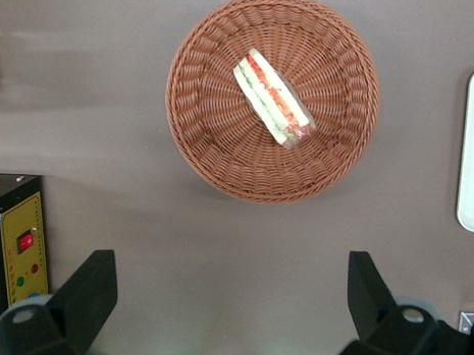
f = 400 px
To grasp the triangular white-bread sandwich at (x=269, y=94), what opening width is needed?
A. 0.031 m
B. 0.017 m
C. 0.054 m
C.

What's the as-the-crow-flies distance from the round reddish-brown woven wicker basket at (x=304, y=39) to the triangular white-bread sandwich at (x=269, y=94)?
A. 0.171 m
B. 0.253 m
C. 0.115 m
C.

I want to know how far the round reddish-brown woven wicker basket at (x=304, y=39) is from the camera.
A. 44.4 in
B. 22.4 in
B.

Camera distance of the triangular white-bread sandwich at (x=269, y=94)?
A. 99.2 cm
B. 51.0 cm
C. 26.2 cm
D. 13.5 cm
B.

